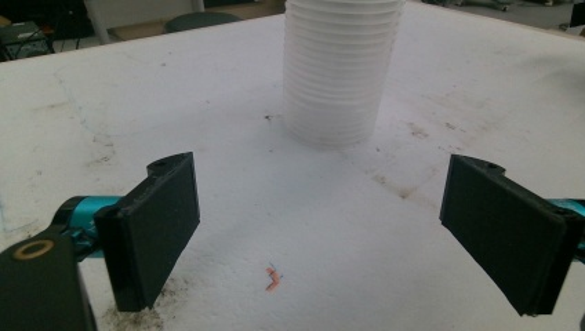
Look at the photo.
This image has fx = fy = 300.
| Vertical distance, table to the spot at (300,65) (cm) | 5 |
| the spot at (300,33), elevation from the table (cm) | 7 |
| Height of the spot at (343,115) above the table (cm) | 3 |
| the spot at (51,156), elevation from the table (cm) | 0 |
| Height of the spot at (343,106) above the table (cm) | 3 |
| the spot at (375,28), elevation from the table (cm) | 8 |
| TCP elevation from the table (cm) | 5 |
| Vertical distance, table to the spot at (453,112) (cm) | 0 |
